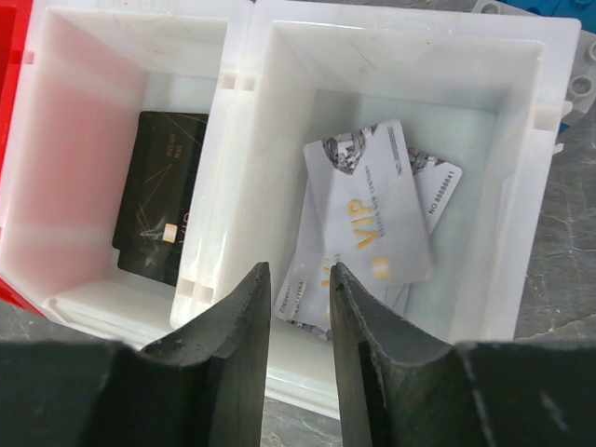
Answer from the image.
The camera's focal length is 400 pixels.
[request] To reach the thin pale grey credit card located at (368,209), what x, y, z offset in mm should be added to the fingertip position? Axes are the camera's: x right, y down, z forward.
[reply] (37, -25, 73)
